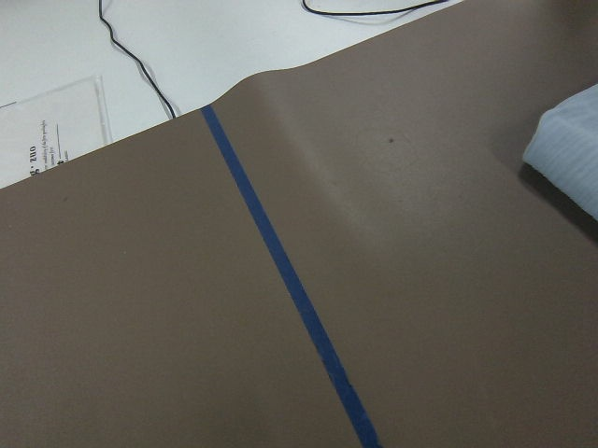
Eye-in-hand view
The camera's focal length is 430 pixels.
<question>Depth reading at pixel column 345, row 273? (in centimeters) Reply in plain English.</question>
<answer>Its depth is about 30 centimeters.</answer>
<question>Which of pixel column 462, row 209 and pixel column 198, row 66 is the camera farther from? Reply in plain English.</question>
<answer>Pixel column 198, row 66 is further away.</answer>
<question>Looking at this photo, what's the depth of pixel column 291, row 287? (in centimeters) Reply in plain English.</question>
<answer>It's 29 centimeters away.</answer>
<question>Estimate the distance between the camera and pixel column 64, row 118. (in centimeters) Reply in plain English.</question>
<answer>Roughly 55 centimeters.</answer>
<question>How far away does pixel column 8, row 397 sit from the point where this was shot? (in centimeters) Reply in plain English.</question>
<answer>Close to 28 centimeters.</answer>
<question>Distance, pixel column 198, row 66 to pixel column 462, row 209? (in centimeters) Reply in plain English.</question>
<answer>42 centimeters or so.</answer>
